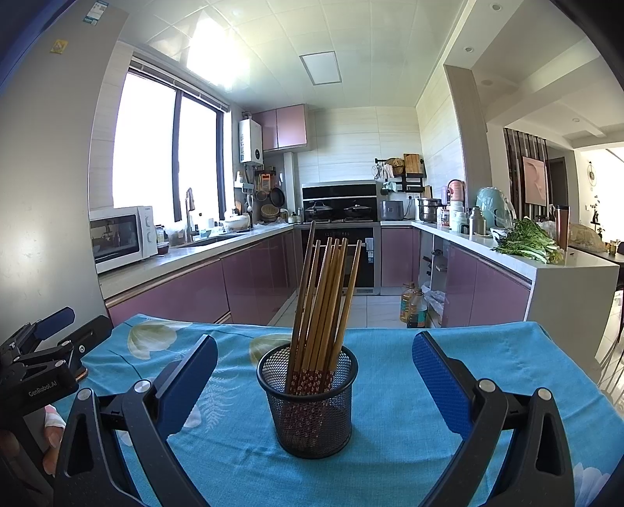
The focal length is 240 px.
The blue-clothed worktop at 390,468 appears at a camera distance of 15.8cm.
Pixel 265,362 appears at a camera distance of 20.5cm.
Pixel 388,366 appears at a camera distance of 31.1cm.
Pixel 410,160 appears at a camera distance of 252.4cm.
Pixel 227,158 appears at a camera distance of 223.1cm.
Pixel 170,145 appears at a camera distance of 148.9cm.
